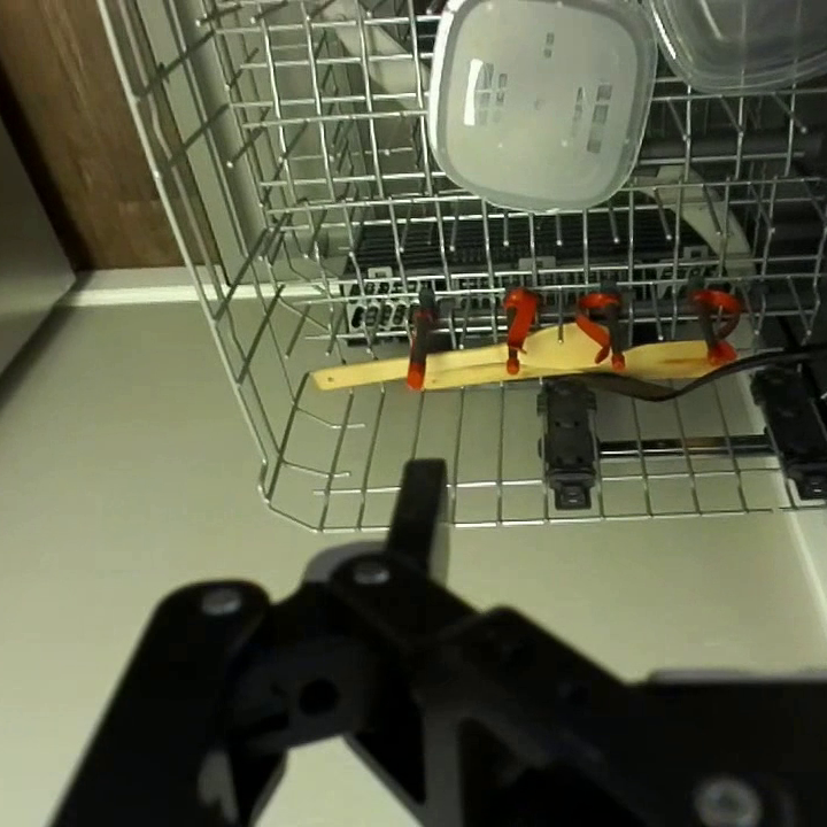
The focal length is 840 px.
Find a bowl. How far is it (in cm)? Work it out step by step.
Position in the image: (540, 109)
Edge pixels: (429, 106), (649, 106)
Apparent span = 649 - 429 = 220 px
Real span ≈ 15.1 cm
Depth = focal length * real span / apparent span = 840 * 15.1 / 220 = 57.7 cm
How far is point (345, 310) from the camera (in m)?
0.84
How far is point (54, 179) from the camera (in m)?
1.33
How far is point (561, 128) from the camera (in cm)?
58.5
